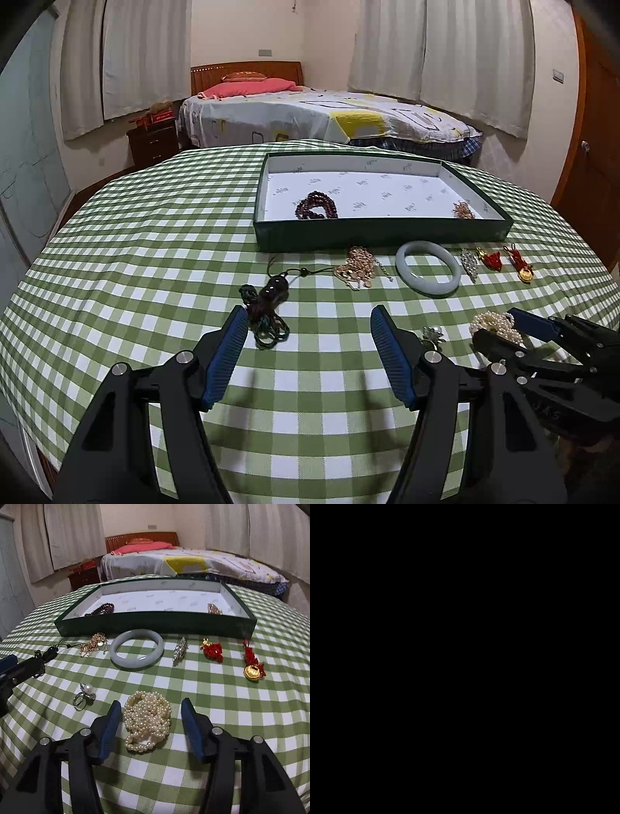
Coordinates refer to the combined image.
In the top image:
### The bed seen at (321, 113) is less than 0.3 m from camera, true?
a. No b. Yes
a

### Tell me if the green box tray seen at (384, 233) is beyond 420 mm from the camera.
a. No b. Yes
a

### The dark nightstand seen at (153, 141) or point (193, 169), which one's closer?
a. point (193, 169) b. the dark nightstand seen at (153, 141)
a

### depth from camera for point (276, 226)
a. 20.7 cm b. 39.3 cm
a

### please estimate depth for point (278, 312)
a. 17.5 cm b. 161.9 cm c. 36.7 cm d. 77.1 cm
a

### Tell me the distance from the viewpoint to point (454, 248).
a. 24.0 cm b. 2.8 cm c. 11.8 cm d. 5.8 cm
a

